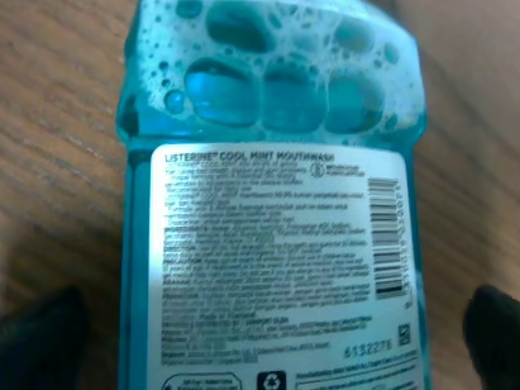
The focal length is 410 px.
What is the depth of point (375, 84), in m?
0.088
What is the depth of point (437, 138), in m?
0.144
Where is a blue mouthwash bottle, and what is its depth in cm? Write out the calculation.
Location: (273, 118)
Opposite edges: (128, 163), (412, 161)
Size in the image = √((412 - 128)² + (163 - 161)²) = 284 px
Physical size ≈ 6.0 cm
Depth = focal length · physical size / size in the image = 410 · 6.0 / 284 = 8.7 cm
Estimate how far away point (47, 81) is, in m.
0.110
